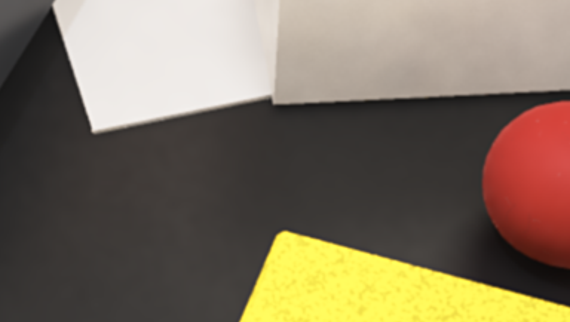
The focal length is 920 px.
Using depth, how far is the spot at (502, 34) from the spot at (319, 294)? Use m. No need to be exact. Number only. -> 0.16
Using depth, how far is the spot at (23, 223) from the spot at (331, 223)? Use m. No need to be exact. Number only. -> 0.12
Using depth, how far is the spot at (447, 82) from the spot at (530, 199)? Use m. No need to be exact. Number only. -> 0.10
What distance separates the spot at (319, 294) from the camera? Use m. No need to be exact. Number only. -> 0.30
Can you tell how far the spot at (447, 82) is from the camera? Use m. No need to be exact. Number only. -> 0.41
